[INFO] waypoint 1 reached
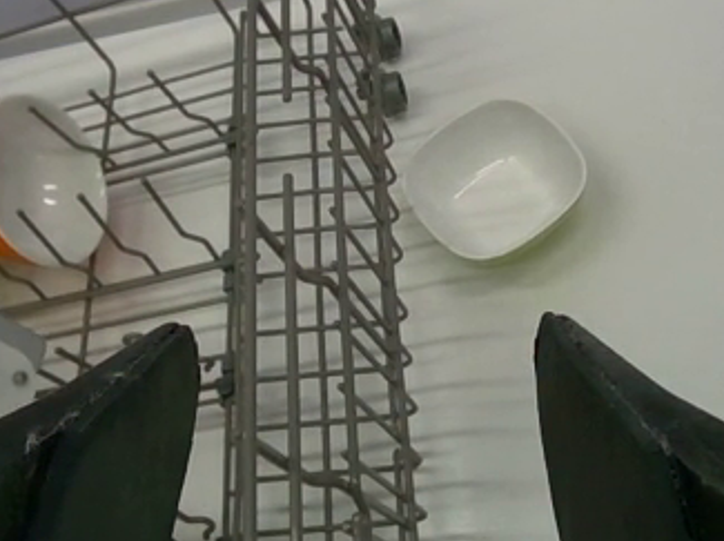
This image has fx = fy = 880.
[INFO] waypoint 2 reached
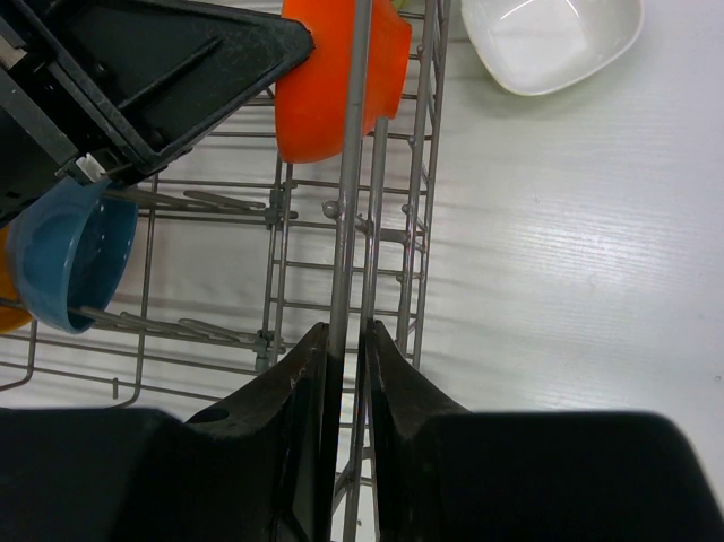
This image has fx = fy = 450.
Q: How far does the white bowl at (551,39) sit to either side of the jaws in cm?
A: right 14.2
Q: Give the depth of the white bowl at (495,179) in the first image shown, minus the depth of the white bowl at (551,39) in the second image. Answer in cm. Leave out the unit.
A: 24.9
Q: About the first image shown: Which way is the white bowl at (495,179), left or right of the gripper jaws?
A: right
